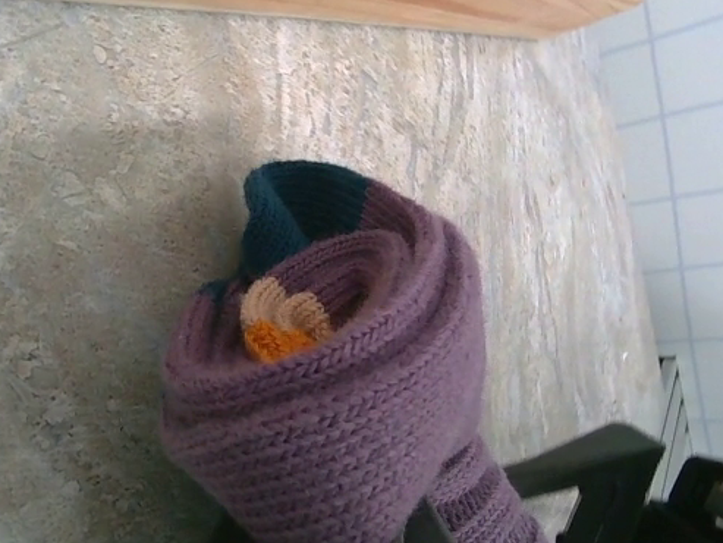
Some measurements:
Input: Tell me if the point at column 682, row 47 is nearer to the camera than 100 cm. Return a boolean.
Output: True
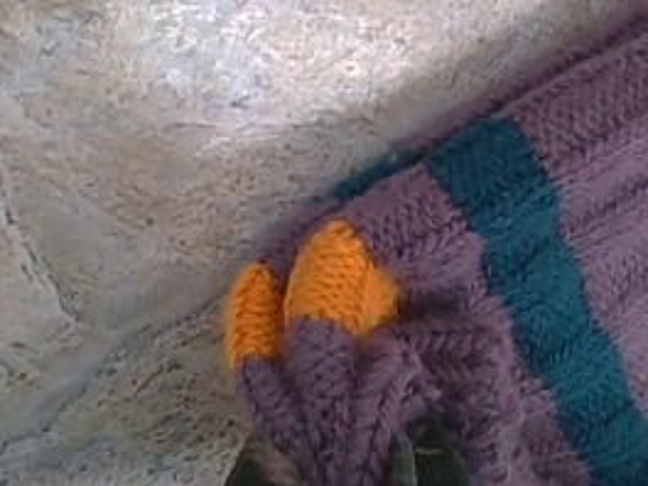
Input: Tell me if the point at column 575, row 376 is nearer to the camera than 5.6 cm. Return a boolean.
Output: False
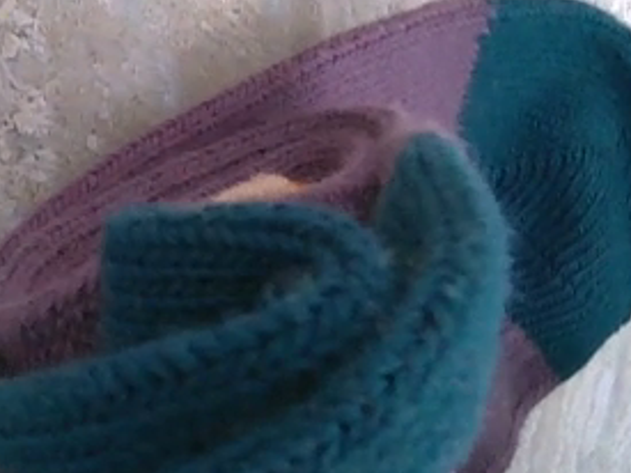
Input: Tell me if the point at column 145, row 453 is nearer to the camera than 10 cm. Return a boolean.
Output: True
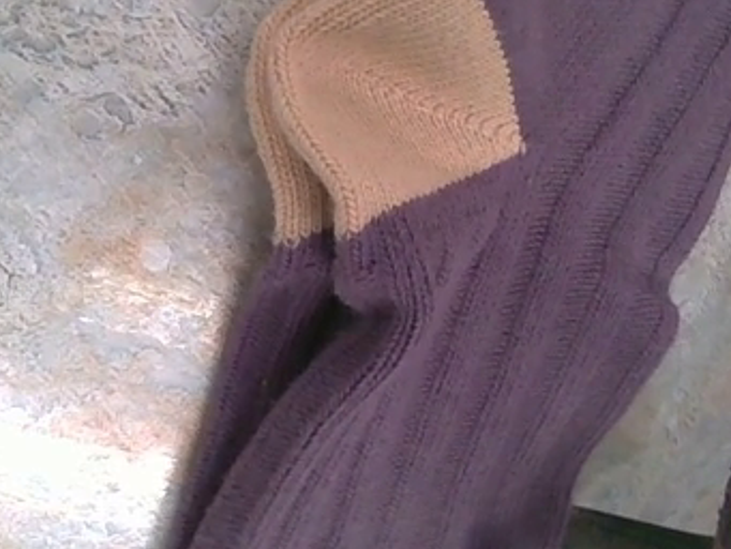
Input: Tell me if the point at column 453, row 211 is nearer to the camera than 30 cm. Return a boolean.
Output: True
